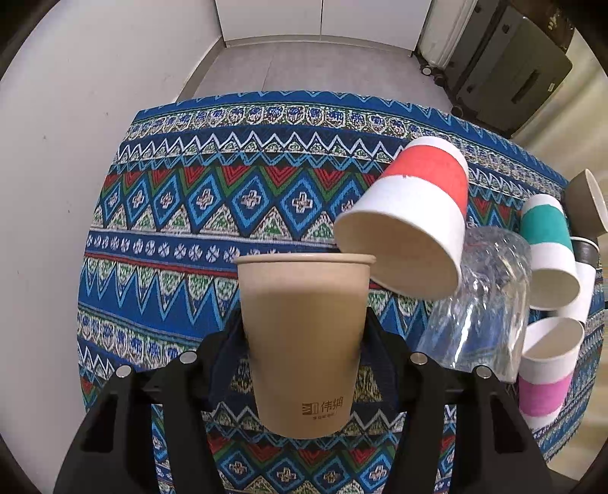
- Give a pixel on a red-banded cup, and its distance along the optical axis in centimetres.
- (410,224), 9 centimeters
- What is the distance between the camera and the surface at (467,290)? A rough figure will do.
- roughly 14 centimeters
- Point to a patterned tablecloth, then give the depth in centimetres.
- (198,213), 16 centimeters
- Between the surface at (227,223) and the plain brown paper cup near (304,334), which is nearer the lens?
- the plain brown paper cup near (304,334)
